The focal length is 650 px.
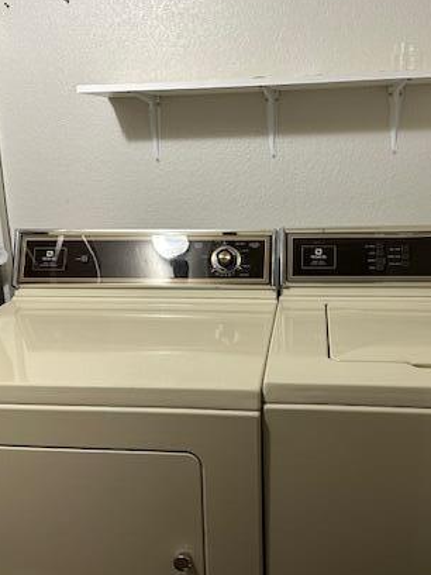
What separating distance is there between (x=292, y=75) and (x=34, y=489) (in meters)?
1.21

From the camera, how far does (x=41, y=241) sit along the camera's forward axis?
70.7 inches

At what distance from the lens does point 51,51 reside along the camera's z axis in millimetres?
1867

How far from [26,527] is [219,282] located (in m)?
0.74

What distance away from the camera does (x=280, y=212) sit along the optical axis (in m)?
1.86

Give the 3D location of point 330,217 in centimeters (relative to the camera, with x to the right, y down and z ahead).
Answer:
(33, -20, 184)

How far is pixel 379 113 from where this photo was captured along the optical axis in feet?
5.78

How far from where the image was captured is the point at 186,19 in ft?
5.84

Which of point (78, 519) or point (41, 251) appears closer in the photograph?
point (78, 519)

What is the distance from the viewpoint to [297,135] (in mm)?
1810

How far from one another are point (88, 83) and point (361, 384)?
123cm

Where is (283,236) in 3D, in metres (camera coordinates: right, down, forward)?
(0.18, -0.14, 1.71)

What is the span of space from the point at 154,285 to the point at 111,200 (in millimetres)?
363

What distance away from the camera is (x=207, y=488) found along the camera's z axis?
3.95ft

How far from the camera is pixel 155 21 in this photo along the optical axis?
1.80m

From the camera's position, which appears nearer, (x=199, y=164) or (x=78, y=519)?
(x=78, y=519)

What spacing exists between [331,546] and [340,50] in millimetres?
1247

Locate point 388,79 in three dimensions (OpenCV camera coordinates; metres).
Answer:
(0.42, -0.51, 1.56)

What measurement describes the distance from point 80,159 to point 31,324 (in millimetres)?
591

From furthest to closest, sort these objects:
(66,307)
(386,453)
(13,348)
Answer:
(66,307)
(13,348)
(386,453)

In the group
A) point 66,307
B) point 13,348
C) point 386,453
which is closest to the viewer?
point 386,453

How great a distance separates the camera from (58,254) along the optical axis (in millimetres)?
1785

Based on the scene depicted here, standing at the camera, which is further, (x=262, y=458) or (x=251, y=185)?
(x=251, y=185)
